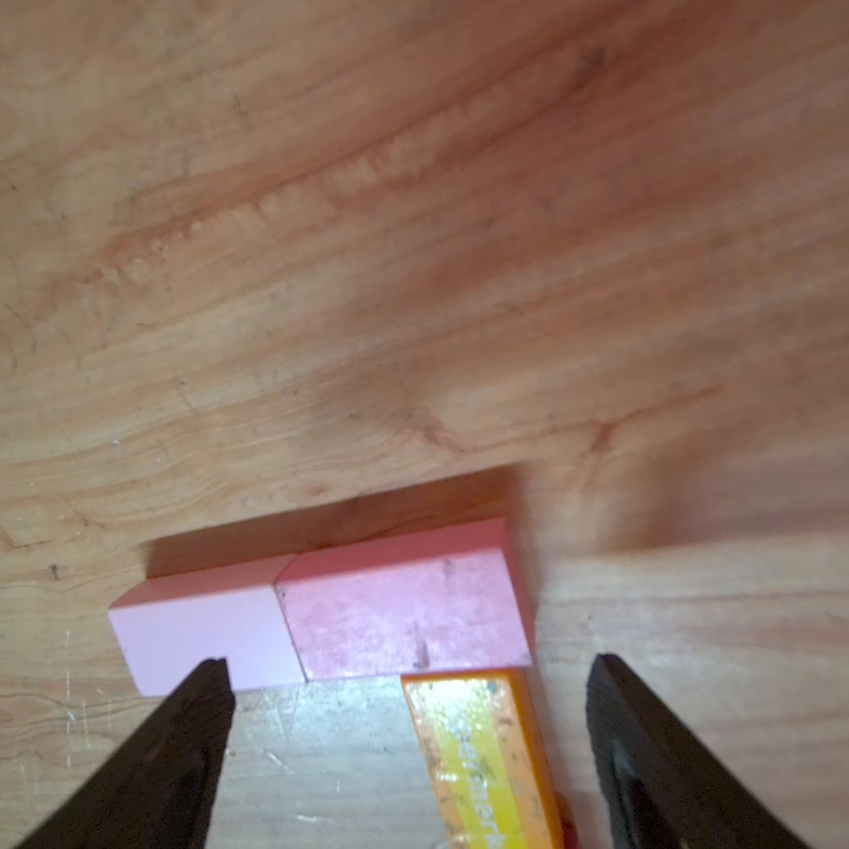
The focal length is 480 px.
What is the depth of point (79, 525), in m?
0.16
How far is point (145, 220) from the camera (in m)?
0.13
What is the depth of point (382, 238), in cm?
11.3
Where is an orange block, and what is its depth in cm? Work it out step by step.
Location: (482, 756)
Edges: (430, 776), (539, 747)
Size in pixels = √((539 - 430)² + (776 - 747)²) = 113 px
Real size ≈ 2.9 cm
Depth = focal length · real size / size in pixels = 480 · 2.9 / 113 = 12.3 cm
